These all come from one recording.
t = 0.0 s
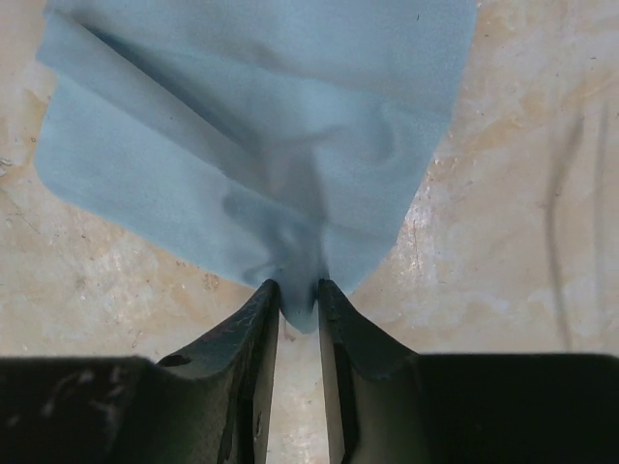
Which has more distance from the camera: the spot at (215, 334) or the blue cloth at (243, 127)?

the blue cloth at (243, 127)

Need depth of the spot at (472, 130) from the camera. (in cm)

13.3 cm

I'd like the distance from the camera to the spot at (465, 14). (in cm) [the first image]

12.2 cm

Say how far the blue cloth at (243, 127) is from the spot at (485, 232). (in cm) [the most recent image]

9.9 cm

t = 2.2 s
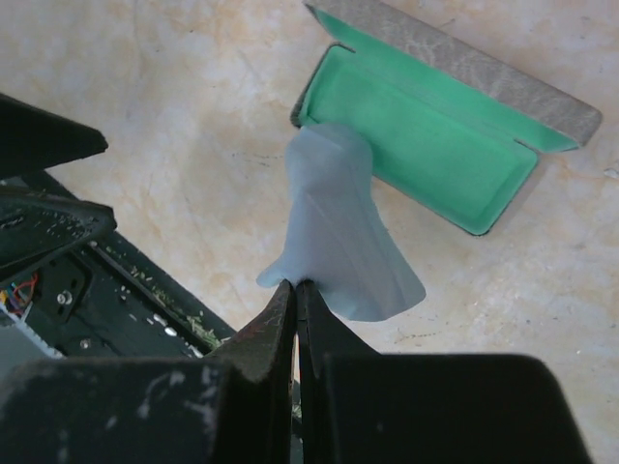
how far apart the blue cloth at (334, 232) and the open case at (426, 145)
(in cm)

14.0 cm

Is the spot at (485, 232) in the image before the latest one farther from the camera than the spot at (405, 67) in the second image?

nope

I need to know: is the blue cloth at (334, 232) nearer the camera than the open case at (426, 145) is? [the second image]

yep

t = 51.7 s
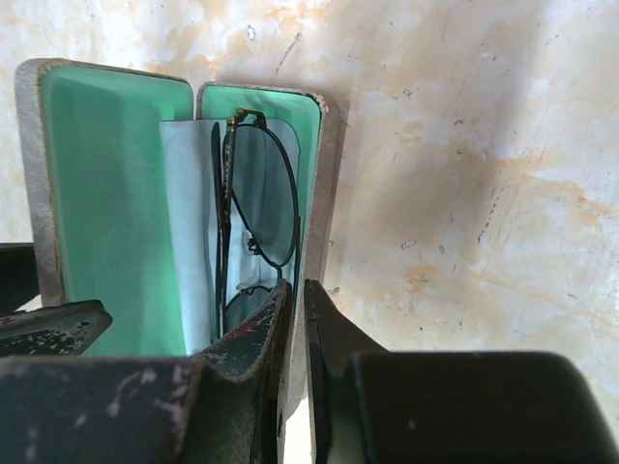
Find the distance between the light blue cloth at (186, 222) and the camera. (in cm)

16.8 cm

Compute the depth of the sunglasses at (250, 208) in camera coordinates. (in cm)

17.3 cm

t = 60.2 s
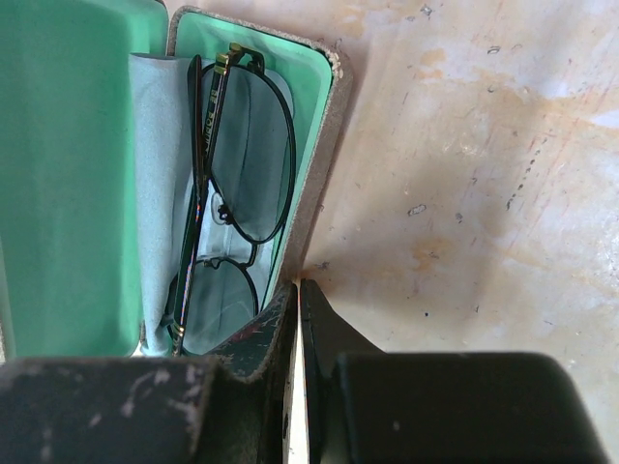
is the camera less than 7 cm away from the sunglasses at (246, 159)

nope

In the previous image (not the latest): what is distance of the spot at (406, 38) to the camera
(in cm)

13.6 cm

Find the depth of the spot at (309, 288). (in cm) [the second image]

13.1 cm

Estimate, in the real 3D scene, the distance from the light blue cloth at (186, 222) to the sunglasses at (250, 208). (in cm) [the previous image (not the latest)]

2.9 cm

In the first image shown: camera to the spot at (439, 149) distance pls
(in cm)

13.5 cm

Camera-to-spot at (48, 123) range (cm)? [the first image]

13.1 cm

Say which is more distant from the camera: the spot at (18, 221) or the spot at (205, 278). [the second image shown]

the spot at (205, 278)

